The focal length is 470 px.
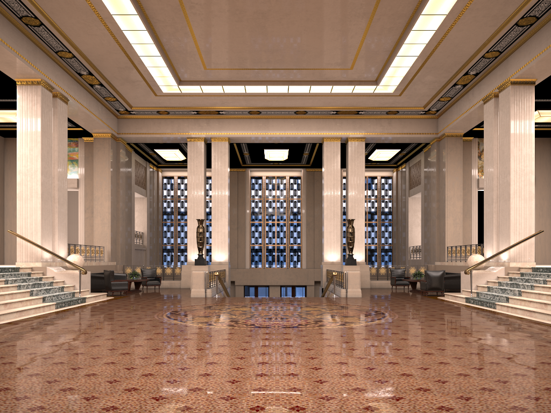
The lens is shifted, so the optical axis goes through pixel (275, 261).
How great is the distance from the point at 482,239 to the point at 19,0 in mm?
24786

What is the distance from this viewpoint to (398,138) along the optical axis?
66.1 ft

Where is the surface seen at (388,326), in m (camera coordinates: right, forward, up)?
(1.97, 8.26, -1.14)

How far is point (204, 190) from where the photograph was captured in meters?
20.3

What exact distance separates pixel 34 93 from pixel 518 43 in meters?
13.8

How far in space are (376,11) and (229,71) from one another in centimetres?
558

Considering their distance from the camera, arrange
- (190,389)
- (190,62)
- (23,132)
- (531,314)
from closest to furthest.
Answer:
(190,389) → (531,314) → (23,132) → (190,62)

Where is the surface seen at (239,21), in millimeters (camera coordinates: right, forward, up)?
(-954, 12449, 6297)

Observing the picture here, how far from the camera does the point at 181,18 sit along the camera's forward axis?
12289mm

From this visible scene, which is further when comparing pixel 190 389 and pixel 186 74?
pixel 186 74

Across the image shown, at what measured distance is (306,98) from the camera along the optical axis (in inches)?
707

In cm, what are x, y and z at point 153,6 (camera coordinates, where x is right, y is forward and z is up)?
(-302, 1174, 630)

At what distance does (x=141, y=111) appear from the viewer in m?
19.3

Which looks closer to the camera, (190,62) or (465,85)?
(190,62)

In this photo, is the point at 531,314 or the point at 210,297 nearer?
the point at 531,314

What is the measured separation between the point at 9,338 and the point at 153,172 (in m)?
20.2

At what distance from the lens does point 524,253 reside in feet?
44.7

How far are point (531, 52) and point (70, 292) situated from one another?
45.5 feet

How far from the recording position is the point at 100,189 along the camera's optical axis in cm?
1936

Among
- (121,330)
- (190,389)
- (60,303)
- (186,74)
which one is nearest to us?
(190,389)

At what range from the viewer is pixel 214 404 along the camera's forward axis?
3.76 metres

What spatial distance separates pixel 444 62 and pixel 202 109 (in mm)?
9252

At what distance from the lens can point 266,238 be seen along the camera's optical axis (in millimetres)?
27417
